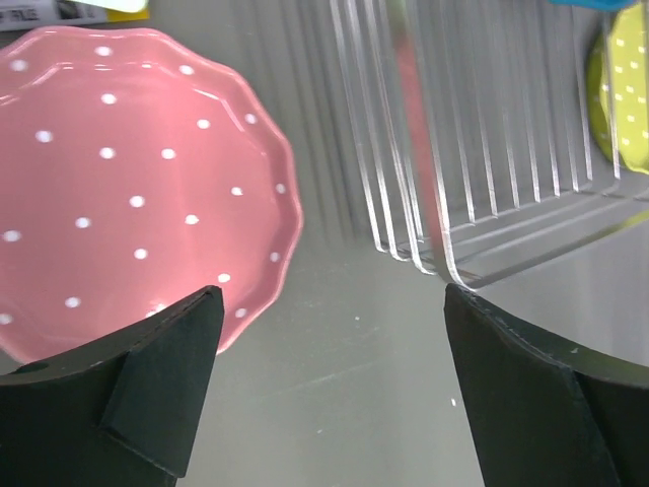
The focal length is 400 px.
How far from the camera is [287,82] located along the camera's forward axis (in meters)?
0.282

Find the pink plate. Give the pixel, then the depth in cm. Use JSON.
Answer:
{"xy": [111, 183], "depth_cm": 23.3}

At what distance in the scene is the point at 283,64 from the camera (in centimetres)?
27.9

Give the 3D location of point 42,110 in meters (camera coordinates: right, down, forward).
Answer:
(-0.157, -0.073, 0.214)

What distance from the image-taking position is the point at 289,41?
28.0cm

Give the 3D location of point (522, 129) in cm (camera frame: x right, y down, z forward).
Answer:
(19.5, -11.6, 39.6)

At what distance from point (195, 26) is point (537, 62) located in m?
0.337

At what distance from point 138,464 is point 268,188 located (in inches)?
7.98

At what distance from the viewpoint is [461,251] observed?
1.214ft

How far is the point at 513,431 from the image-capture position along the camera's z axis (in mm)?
92

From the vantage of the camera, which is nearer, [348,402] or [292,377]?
[292,377]

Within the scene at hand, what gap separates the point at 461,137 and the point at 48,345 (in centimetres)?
34.6

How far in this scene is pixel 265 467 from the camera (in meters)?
0.292

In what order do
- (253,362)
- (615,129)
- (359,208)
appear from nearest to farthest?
(253,362) → (359,208) → (615,129)

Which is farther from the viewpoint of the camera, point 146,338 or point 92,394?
point 146,338

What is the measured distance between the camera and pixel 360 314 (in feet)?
1.057

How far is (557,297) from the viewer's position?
1.444 ft

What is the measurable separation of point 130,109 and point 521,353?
0.243 metres
